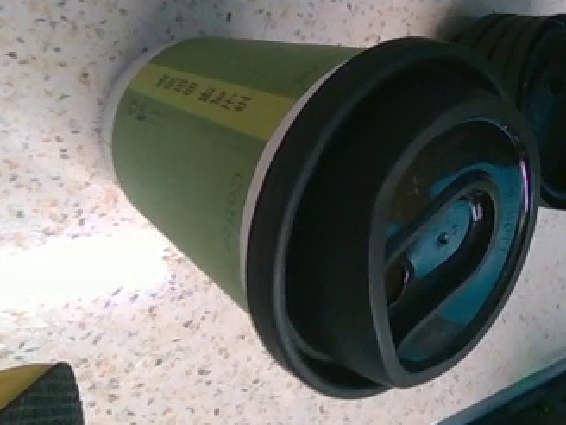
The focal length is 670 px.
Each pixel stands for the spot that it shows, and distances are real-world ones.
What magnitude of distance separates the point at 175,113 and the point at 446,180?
0.074 meters

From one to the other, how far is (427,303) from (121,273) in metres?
0.127

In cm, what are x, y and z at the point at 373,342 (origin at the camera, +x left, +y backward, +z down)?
(-1.8, -13.6, 2.6)

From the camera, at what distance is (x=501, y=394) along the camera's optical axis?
18.94 inches

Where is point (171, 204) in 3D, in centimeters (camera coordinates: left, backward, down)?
(2.9, -17.8, -0.2)

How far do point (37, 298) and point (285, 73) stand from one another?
12.4cm

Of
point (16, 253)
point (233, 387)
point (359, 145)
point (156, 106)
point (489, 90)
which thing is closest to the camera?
point (359, 145)

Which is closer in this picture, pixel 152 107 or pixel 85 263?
pixel 152 107

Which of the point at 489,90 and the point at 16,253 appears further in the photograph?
the point at 16,253

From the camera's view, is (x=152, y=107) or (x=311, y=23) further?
(x=311, y=23)

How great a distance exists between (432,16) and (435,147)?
0.617 ft

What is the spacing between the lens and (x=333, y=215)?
5.23 inches

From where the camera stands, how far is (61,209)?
22.3cm

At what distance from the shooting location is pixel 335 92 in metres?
0.137

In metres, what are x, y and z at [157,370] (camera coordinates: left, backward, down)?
(0.048, -0.272, 0.061)

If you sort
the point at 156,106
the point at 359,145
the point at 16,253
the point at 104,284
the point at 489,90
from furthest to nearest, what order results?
1. the point at 104,284
2. the point at 16,253
3. the point at 156,106
4. the point at 489,90
5. the point at 359,145

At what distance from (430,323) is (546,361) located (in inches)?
15.84

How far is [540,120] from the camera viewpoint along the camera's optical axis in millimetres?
317

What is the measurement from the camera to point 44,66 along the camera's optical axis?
0.203 m

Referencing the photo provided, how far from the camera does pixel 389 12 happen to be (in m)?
0.288

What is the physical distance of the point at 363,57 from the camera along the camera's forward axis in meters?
0.143

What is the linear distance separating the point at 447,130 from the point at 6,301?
0.155 meters

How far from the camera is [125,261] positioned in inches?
9.64
